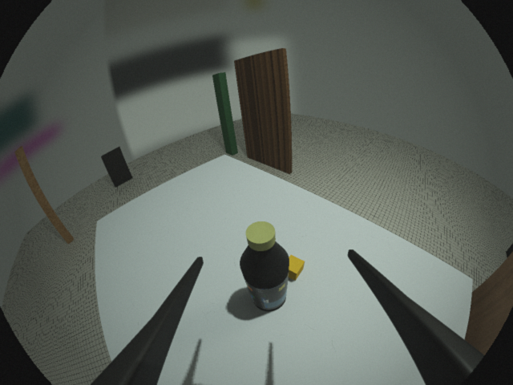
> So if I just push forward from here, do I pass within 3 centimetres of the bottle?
no
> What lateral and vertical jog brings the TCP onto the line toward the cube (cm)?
right by 5.5; down by 13.1
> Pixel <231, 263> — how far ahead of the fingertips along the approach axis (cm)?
21.4
